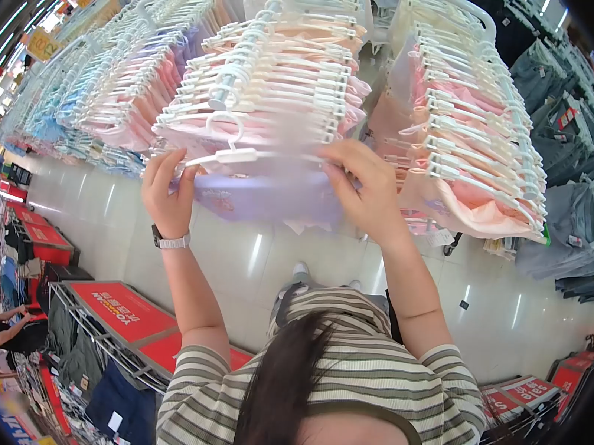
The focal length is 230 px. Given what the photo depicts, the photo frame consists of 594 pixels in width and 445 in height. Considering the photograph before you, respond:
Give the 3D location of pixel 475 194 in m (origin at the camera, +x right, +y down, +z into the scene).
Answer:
(0.278, -0.041, 0.273)

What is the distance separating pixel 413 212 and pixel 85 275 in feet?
9.999

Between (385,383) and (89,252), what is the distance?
297.3 centimetres

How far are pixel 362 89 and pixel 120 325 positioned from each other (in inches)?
57.36

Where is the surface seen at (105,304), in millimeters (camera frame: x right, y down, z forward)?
(-1190, 532, 987)

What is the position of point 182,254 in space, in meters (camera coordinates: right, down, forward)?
(-0.168, 0.049, 0.306)

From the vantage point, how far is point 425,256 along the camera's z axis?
1.341 m

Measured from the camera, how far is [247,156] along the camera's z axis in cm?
23.6

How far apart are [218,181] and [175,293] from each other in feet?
0.632

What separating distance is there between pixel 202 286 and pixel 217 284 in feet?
4.319

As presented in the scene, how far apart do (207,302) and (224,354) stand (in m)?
0.097

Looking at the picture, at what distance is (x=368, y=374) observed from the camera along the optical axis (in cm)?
20.6

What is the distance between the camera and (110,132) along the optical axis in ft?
1.151

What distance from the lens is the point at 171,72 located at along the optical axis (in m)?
0.387

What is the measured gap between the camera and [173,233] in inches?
10.93

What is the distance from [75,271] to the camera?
164.2cm

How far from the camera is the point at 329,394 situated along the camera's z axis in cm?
17.9

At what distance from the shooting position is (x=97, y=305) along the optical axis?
3.062 ft
